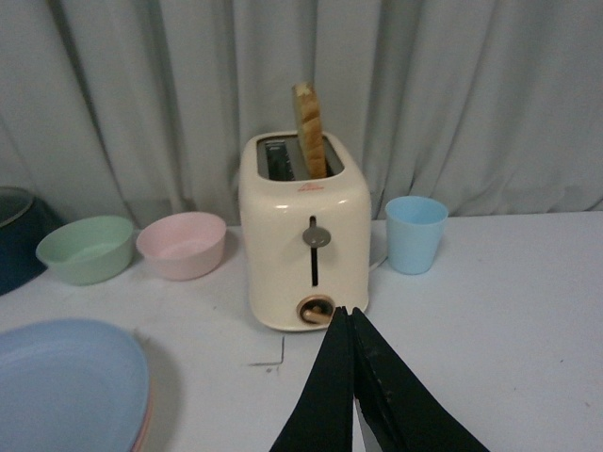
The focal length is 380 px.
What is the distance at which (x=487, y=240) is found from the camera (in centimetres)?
55.1

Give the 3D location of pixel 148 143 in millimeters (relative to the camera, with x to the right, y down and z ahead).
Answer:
(-210, -119, 509)

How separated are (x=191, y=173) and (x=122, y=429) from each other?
0.33m

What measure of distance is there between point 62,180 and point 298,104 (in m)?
0.38

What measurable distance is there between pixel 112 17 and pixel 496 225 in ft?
1.93

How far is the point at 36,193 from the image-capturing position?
54.5 centimetres

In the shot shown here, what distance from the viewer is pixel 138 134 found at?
1.654 ft

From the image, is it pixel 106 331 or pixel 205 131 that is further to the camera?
pixel 205 131

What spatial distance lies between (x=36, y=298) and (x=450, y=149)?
1.933ft

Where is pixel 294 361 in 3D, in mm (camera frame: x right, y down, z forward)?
(-8, 130, 374)

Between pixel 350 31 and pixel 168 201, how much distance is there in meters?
0.35

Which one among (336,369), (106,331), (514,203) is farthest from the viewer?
(514,203)

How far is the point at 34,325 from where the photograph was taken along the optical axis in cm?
38.0

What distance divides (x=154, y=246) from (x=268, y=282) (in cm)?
23.4

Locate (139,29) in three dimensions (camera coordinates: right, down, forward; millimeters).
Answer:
(-185, -229, 423)

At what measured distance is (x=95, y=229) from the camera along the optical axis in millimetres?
552

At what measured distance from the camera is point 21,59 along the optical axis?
1.428ft

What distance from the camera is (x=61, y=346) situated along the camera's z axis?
38.3 cm

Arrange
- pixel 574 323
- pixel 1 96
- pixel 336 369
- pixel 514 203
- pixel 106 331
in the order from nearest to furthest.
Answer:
pixel 336 369, pixel 106 331, pixel 574 323, pixel 1 96, pixel 514 203

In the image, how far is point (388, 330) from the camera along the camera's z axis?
40.9 centimetres

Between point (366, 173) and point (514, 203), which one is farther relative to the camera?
point (514, 203)

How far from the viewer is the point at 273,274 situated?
1.177ft
